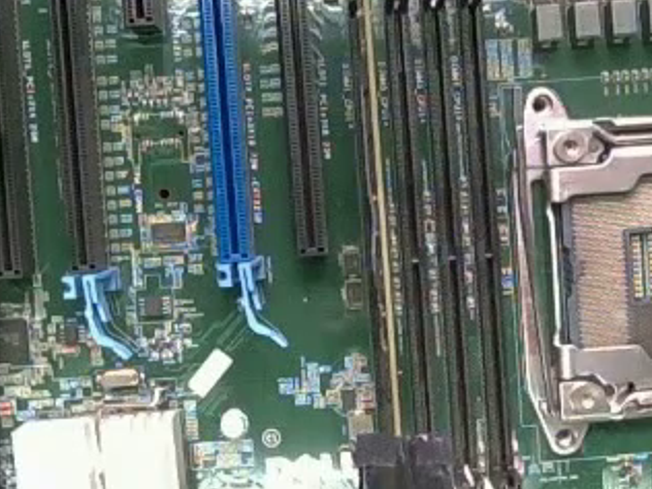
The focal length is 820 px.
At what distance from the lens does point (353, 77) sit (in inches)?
8.84

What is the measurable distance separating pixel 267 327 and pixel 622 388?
100 millimetres

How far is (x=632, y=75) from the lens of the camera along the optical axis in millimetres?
224

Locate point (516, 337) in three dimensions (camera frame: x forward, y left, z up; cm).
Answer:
(22.7, -5.3, -2.6)

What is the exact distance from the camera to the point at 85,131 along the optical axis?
22.5 cm

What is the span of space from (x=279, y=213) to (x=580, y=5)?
0.329 ft

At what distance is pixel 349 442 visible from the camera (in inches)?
9.09

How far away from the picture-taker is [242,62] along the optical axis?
0.23 metres

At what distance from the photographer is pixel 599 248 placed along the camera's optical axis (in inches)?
8.83

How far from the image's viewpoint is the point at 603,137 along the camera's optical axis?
0.22 metres

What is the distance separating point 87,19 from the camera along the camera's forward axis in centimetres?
22.4

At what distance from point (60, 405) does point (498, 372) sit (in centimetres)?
12.3

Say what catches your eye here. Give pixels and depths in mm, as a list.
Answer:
- motherboard (170, 164): 227 mm
- ram (376, 225): 226 mm

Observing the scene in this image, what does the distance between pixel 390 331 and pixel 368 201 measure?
0.04 meters

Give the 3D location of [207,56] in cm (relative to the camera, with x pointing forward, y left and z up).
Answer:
(21.6, 3.1, 5.0)
